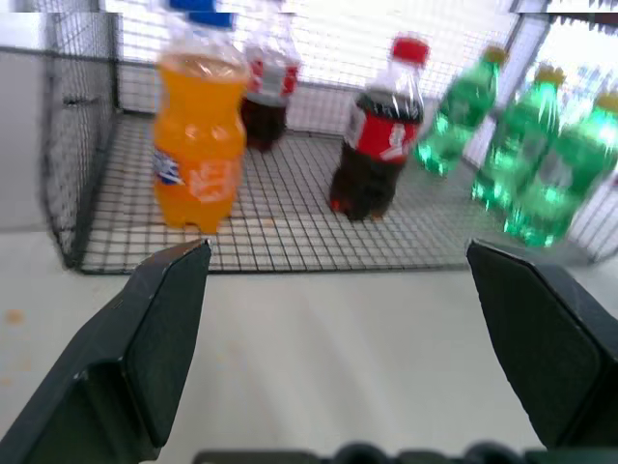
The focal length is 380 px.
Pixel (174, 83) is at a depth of 23 cm.
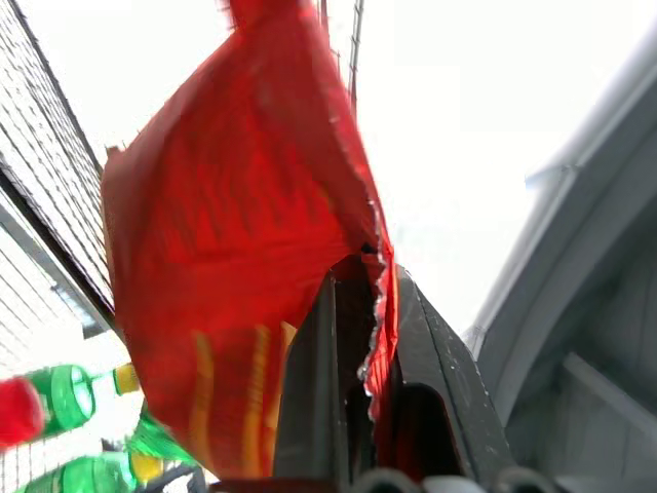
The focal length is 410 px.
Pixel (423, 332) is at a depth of 7 cm.
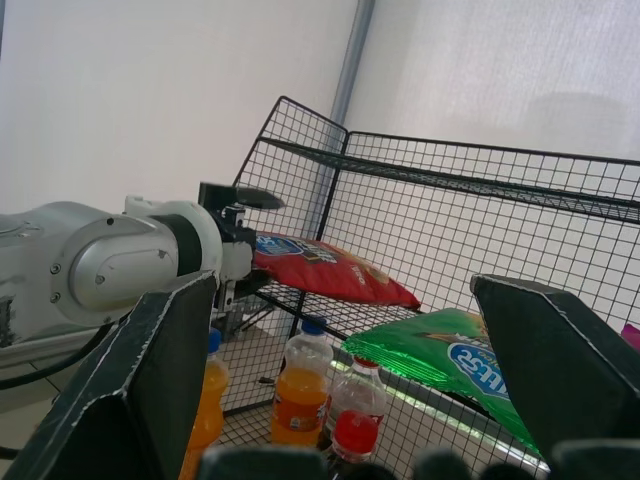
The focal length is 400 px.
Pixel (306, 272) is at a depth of 34 cm.
